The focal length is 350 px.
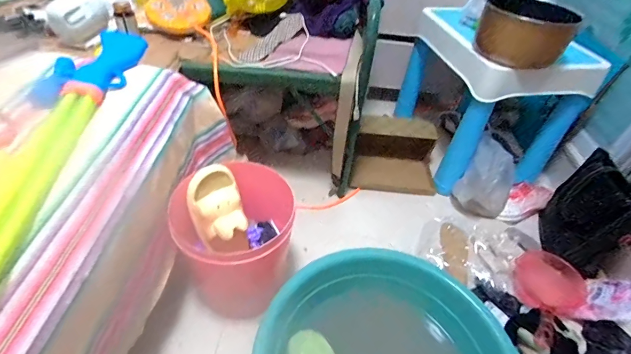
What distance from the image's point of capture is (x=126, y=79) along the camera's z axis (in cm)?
64.3

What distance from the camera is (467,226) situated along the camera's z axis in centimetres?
96.5

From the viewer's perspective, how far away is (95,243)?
479 millimetres

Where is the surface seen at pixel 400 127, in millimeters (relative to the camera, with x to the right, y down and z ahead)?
(272, -159, 1101)

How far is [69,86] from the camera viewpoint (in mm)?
571

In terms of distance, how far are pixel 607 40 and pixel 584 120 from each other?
23.9 centimetres

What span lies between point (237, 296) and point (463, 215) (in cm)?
67.5

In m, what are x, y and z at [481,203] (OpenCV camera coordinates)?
(0.487, 0.077, 1.010)

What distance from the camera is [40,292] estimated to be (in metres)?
0.406

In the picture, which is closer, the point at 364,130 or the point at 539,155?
the point at 364,130

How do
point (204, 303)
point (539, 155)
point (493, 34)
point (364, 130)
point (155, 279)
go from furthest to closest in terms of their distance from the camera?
point (539, 155) → point (364, 130) → point (493, 34) → point (204, 303) → point (155, 279)

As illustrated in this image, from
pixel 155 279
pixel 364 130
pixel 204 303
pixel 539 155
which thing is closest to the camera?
pixel 155 279

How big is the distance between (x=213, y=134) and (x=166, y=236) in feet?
0.853

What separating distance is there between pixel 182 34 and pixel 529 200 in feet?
3.585

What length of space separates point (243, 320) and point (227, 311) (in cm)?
4.2

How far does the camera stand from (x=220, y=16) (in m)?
0.998

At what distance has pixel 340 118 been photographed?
86.7cm

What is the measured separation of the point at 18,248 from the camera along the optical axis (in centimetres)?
40.7

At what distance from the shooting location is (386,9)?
1724mm

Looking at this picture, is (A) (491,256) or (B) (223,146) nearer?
(B) (223,146)

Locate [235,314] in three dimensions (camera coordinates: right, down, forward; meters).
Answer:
(-0.181, 0.312, 0.780)

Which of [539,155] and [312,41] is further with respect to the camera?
[539,155]

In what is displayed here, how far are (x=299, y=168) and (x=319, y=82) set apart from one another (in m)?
0.442
